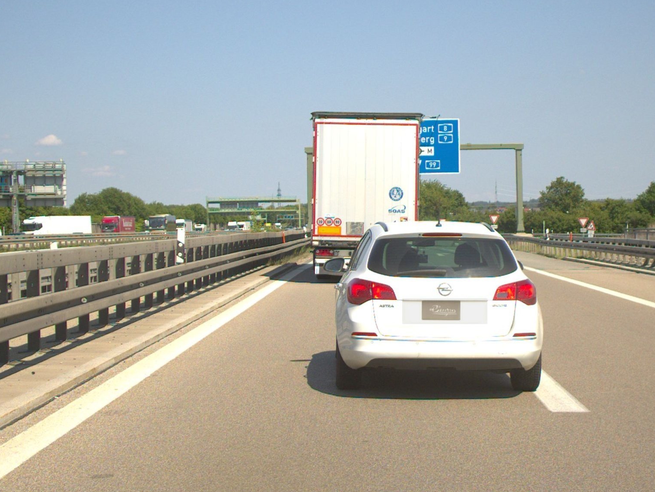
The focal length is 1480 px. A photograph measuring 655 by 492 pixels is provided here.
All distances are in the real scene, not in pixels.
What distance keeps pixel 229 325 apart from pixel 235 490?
12535 millimetres

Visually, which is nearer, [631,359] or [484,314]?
[484,314]

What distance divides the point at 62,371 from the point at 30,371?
298 millimetres

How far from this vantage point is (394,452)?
31.5 feet

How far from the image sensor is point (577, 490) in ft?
27.4

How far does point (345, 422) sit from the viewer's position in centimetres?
1103

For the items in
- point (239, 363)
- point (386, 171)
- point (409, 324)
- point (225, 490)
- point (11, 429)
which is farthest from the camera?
point (386, 171)

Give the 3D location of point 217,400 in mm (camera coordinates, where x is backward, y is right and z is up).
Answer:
(-12337, -913, -1273)

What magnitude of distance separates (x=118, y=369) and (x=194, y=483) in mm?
6082

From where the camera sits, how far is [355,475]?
875 centimetres

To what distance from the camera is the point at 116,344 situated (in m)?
16.6

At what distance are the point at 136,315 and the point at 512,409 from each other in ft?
32.5

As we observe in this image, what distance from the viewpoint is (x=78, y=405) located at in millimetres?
11819

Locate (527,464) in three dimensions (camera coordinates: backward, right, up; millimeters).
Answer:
(-9222, 1246, -1355)

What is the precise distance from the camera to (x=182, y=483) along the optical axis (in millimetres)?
8539

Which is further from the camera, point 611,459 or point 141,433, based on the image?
point 141,433

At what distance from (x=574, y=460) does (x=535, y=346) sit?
191 cm

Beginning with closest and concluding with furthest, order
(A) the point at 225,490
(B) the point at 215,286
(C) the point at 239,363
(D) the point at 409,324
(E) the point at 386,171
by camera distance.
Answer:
(A) the point at 225,490 < (D) the point at 409,324 < (C) the point at 239,363 < (B) the point at 215,286 < (E) the point at 386,171

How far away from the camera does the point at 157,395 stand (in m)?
12.6

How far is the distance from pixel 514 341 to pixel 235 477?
11.2 ft

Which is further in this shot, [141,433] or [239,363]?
[239,363]

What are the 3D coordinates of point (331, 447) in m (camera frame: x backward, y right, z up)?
(-9.80, 0.02, -1.32)

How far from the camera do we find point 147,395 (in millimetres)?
12562
